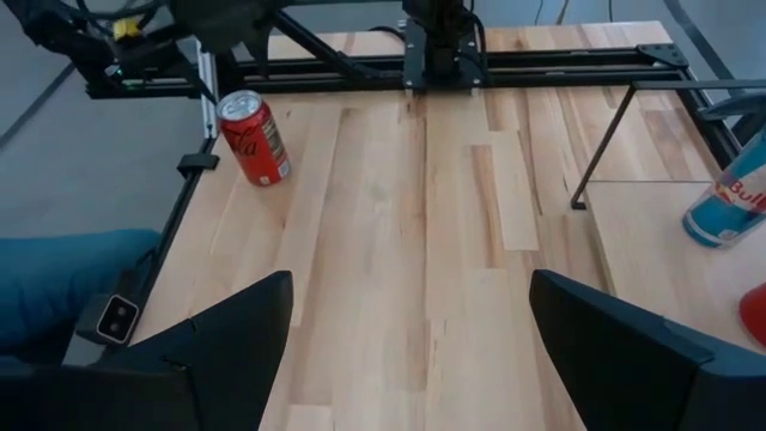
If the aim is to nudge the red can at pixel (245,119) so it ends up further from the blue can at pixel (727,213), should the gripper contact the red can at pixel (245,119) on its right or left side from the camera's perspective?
right
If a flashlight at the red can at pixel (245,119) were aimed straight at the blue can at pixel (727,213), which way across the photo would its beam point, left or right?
right
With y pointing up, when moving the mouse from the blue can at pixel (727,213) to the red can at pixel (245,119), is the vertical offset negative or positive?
positive
